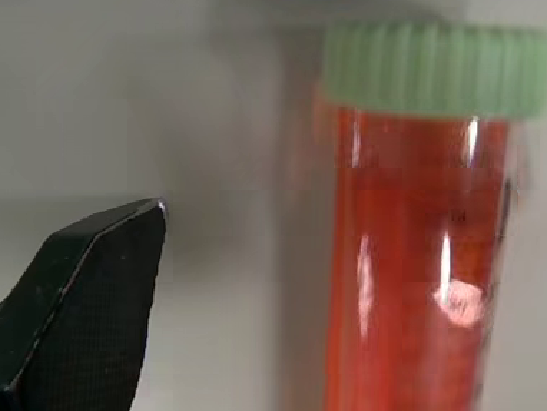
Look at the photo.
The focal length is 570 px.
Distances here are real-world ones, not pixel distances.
How far is the spot at pixel 129,398 from the spot at pixel 448,239?
=> 55 mm.
How far is the spot at pixel 334,35 from the spot at pixel 501,115?
=> 29 mm.
How far is the spot at pixel 151,295 from the spot at pixel 489,232?
=> 58 mm.
What is the distance between the camera and the spot at pixel 448,239?
=> 94 mm.
